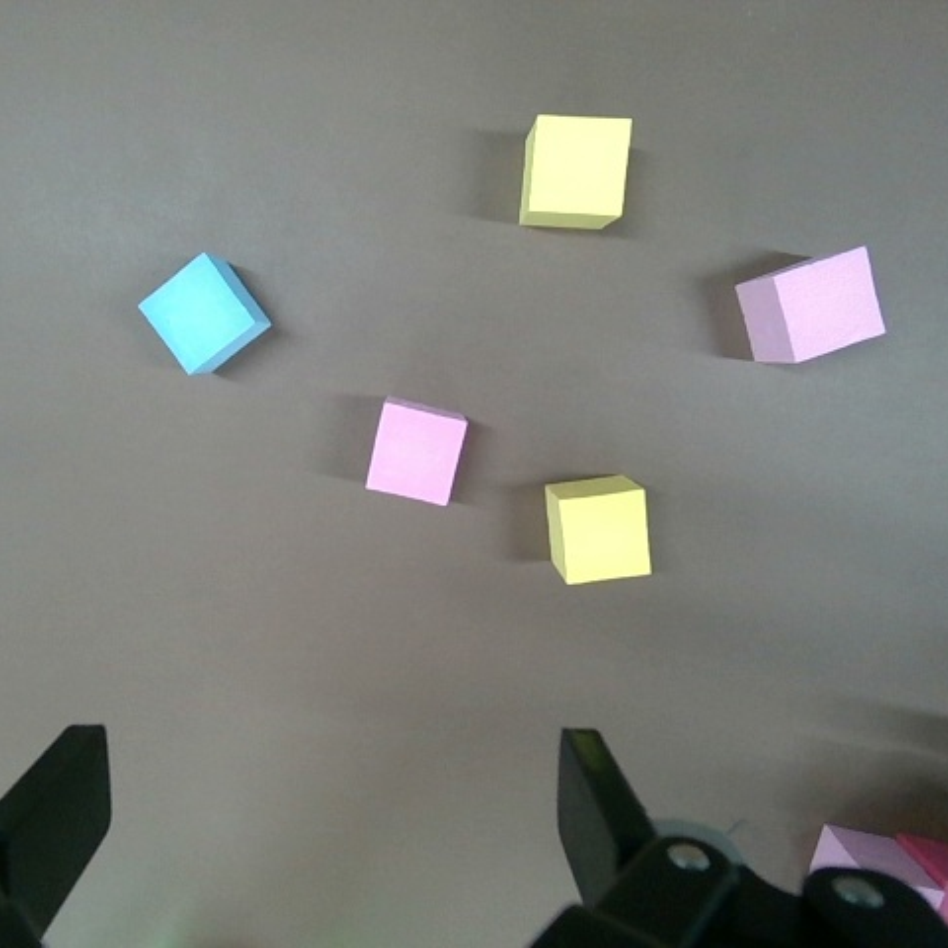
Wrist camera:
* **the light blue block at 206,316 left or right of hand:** Left
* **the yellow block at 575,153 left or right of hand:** Right
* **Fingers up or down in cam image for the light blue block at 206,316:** Up
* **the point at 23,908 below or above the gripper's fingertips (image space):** Below
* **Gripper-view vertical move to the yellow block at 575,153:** Up
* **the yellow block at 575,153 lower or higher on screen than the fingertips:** Higher
